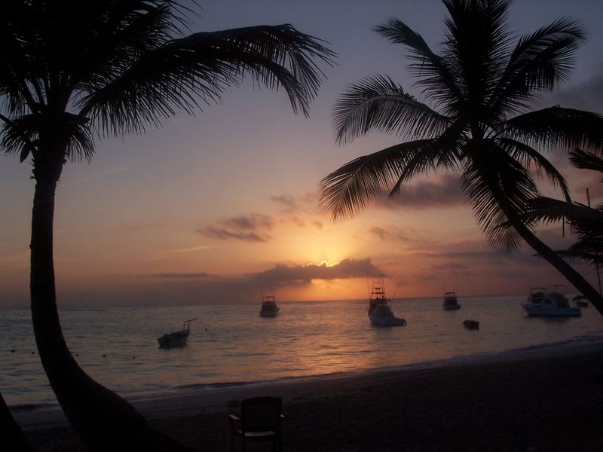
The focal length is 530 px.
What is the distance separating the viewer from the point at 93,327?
7606 cm

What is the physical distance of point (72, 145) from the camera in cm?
784

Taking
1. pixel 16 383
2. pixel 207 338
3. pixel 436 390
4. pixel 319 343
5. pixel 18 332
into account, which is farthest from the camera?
pixel 18 332

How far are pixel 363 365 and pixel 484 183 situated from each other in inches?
804

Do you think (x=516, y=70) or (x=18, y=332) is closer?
(x=516, y=70)

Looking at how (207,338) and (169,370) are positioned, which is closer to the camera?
(169,370)

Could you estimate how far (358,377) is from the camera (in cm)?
1967

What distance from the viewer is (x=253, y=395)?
1606cm

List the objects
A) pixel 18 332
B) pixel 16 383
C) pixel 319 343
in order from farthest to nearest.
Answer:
pixel 18 332
pixel 319 343
pixel 16 383

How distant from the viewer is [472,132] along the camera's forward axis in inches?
321

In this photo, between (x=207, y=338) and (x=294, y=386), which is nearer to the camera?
(x=294, y=386)

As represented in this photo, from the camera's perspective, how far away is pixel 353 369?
83.7ft

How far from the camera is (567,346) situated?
31.0 meters

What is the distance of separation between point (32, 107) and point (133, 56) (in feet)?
4.03

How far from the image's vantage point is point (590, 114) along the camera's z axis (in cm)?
764

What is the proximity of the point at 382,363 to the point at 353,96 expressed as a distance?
21355 mm

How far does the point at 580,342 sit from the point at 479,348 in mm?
6191

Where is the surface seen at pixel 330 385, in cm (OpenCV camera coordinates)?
(97, 533, 1758)

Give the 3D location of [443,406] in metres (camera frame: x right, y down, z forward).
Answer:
(2.74, 3.49, 10.16)

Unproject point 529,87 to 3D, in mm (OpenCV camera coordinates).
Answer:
(3623, -2209, 8359)

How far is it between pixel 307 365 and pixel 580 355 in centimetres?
1337

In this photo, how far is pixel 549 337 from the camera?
4188 cm

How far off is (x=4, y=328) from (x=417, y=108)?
77.0 metres
